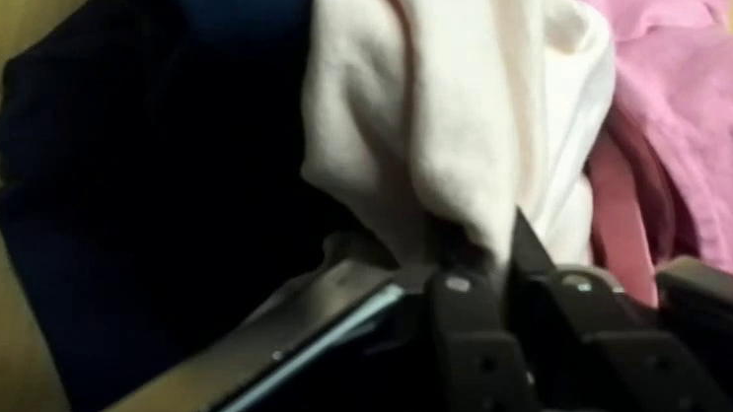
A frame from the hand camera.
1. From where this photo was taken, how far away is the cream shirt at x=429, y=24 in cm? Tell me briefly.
15 cm from the camera.
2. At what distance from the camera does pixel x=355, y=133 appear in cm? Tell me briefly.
Roughly 16 cm from the viewpoint.
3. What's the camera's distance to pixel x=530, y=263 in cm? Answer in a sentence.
The depth is 14 cm.
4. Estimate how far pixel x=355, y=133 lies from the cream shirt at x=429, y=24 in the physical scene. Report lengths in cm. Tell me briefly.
~3 cm
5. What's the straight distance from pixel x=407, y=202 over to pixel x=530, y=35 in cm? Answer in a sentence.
I get 5 cm.
